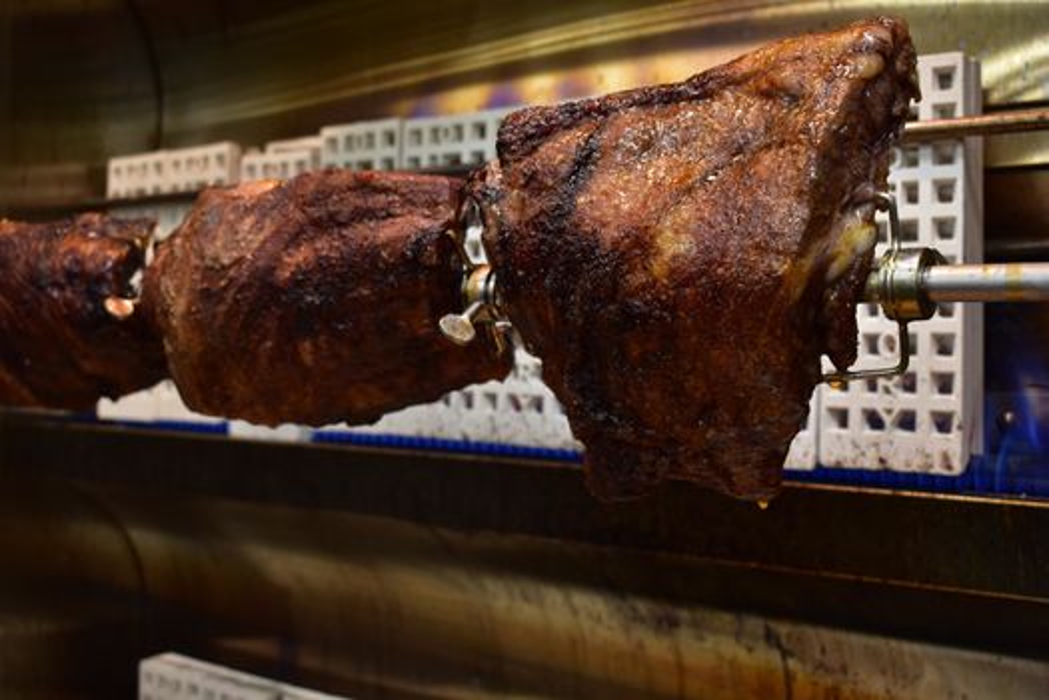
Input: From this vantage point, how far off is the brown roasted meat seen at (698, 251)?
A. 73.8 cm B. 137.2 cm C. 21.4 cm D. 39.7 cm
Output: A
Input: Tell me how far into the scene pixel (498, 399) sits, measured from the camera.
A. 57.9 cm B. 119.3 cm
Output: B
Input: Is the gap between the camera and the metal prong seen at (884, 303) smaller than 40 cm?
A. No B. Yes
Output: A
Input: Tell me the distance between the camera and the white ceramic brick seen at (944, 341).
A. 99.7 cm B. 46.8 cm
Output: A
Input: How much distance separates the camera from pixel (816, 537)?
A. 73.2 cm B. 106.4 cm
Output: B
